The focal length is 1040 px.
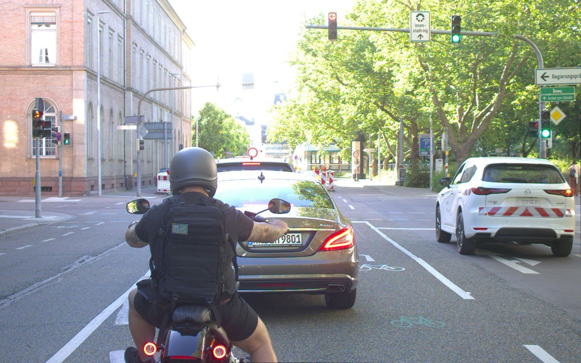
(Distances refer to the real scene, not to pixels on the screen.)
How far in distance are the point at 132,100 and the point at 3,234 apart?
124ft

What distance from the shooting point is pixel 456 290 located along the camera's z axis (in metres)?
12.7

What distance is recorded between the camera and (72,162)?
1900 inches

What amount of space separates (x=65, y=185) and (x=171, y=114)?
2783 centimetres

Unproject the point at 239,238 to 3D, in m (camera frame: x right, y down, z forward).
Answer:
(-0.25, 0.31, 5.35)

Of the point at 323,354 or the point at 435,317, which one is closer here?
the point at 323,354

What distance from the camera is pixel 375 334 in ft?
30.6

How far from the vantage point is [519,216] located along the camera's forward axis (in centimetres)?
1638

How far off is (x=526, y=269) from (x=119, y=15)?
1707 inches

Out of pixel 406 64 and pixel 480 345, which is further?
pixel 406 64

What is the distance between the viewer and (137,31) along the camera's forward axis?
2388 inches

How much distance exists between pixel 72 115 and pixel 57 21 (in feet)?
14.6

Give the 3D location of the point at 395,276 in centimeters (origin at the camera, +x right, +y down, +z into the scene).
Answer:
(147, 134, 1418)

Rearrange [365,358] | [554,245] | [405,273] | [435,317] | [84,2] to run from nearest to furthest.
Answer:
[365,358]
[435,317]
[405,273]
[554,245]
[84,2]

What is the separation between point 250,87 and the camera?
51.8 metres

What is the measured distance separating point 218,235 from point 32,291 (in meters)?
8.45

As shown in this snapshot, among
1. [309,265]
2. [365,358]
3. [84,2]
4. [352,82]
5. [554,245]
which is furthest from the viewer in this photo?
[352,82]

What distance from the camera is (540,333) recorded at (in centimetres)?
943

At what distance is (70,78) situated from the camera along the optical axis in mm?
48297

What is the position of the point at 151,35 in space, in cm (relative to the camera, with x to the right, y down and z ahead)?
(-869, -898, 6568)

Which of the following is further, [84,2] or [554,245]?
[84,2]

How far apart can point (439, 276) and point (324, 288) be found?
4.85 m

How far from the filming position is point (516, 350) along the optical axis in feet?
28.1
